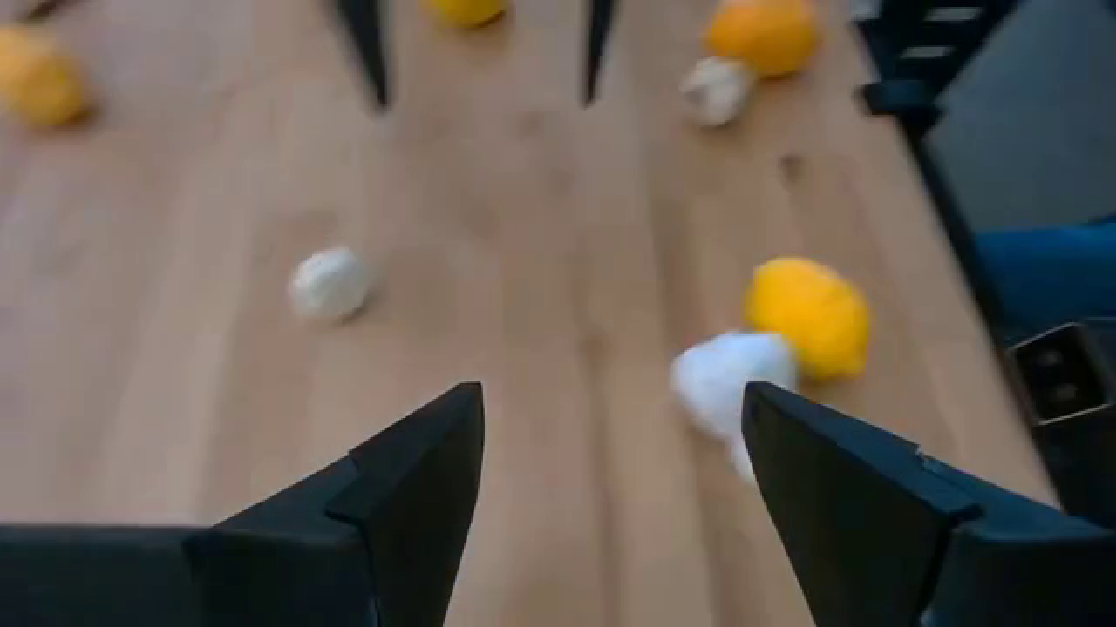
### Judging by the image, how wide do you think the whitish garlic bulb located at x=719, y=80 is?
41 mm

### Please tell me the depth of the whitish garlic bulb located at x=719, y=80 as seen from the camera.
353 mm

